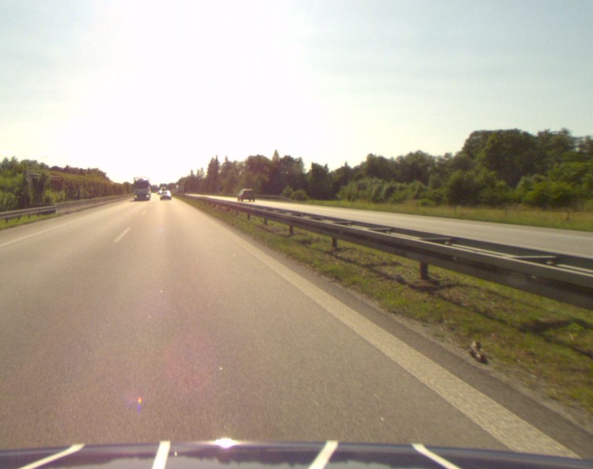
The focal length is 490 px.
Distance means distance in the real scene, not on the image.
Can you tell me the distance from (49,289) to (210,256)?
4543mm

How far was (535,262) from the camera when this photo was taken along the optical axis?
12.2 metres

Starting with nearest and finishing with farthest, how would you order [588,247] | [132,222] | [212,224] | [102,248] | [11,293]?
[11,293]
[102,248]
[588,247]
[212,224]
[132,222]

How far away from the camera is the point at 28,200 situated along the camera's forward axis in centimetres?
3166

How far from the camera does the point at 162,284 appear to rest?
8.47 meters

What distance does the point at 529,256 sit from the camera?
1342 centimetres

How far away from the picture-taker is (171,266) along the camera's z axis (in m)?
10.6

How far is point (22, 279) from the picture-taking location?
889 cm

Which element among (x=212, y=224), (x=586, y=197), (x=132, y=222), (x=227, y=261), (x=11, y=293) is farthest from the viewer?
(x=586, y=197)

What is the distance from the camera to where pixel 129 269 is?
9950 millimetres

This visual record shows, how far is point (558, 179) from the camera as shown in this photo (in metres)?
75.6

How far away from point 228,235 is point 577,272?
9.31m

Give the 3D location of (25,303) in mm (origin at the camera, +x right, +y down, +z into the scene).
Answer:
(-4166, 1086, 6822)

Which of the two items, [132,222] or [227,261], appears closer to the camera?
[227,261]

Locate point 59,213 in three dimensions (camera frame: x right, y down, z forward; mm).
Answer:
(-16959, -1378, 32007)

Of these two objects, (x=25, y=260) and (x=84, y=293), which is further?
(x=25, y=260)

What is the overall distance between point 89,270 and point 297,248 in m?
5.26

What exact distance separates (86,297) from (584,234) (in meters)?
18.9

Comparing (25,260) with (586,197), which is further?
(586,197)

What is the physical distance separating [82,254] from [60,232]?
8.10 metres

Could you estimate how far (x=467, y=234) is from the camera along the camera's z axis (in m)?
19.4

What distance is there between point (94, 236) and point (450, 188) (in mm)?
70929

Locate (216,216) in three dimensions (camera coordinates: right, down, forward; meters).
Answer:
(-4.71, -0.93, 26.73)
